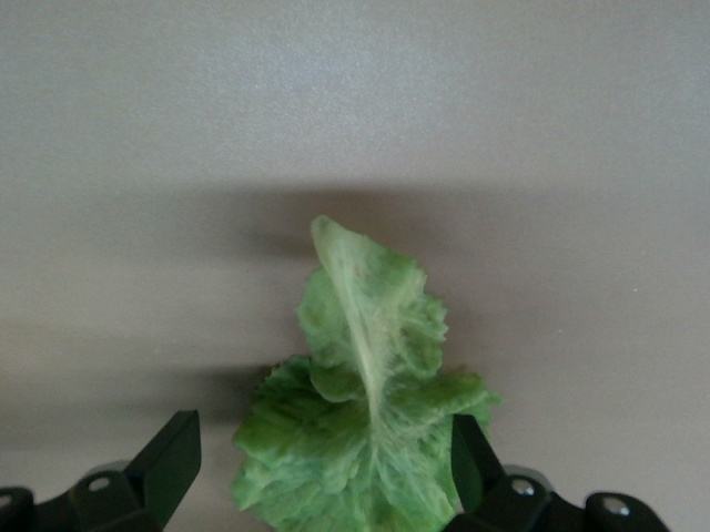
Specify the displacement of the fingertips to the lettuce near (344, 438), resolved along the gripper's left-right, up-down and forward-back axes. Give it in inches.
right by 0.2, down by 0.6 and forward by 0.7
